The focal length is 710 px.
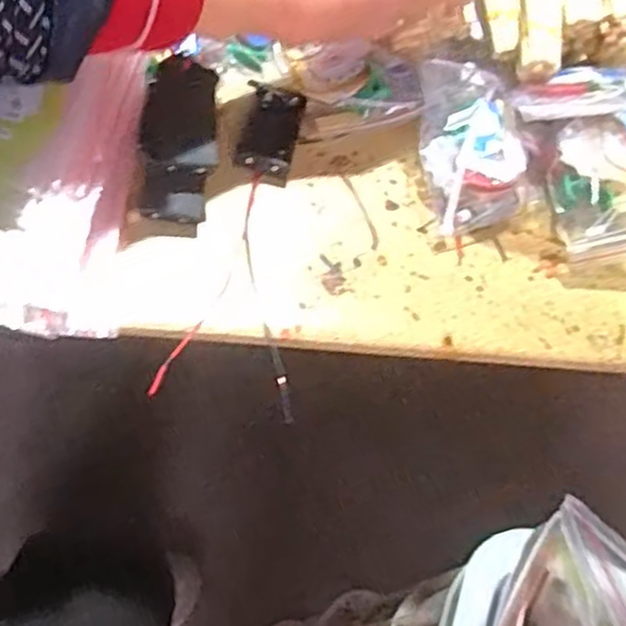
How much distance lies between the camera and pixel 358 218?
0.41 m

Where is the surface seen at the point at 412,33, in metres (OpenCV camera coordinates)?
(0.058, -0.165, 0.414)

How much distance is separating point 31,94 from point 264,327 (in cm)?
16.2

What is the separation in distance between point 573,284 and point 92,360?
2.597ft

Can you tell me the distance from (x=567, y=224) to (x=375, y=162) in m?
0.11

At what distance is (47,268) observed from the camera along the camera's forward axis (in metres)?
0.31

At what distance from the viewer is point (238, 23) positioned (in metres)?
0.32

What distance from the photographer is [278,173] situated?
1.312ft

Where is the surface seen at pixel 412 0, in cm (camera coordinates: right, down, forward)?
(5.1, -15.9, 35.6)

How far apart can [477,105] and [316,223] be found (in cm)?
11.7

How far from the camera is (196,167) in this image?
0.36 m

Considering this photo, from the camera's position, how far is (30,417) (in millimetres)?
1010

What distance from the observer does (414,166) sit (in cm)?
43.2

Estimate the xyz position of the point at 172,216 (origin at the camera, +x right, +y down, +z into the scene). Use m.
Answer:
(-0.074, -0.051, 0.369)

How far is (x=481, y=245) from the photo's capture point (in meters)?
0.42

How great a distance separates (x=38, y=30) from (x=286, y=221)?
0.600 ft

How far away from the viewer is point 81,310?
0.33 metres

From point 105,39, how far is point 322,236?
0.529 ft
